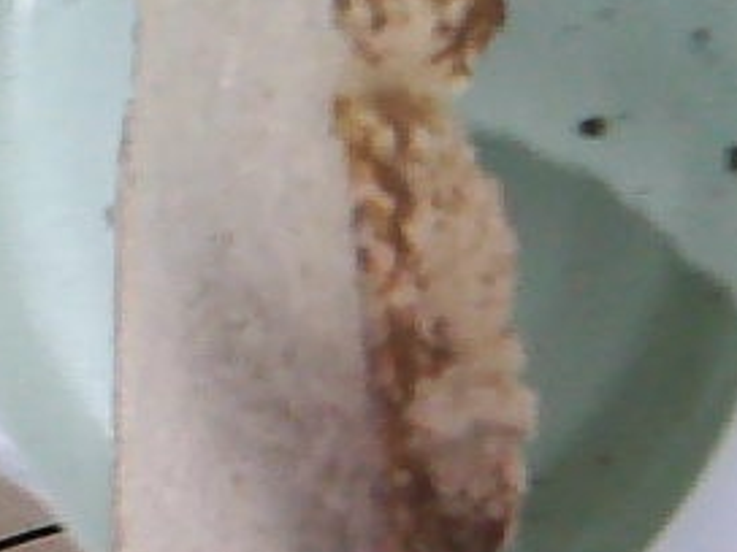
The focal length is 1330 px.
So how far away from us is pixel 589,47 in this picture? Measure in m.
Estimated at 0.208 m.

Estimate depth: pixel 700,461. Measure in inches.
Estimated at 7.6 in.

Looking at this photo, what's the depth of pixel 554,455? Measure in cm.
Roughly 21.8 cm.

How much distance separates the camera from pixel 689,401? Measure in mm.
It's about 201 mm away.

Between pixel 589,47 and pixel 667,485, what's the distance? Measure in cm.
About 6.9 cm, straight-line.

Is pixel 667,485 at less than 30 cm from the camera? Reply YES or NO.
YES

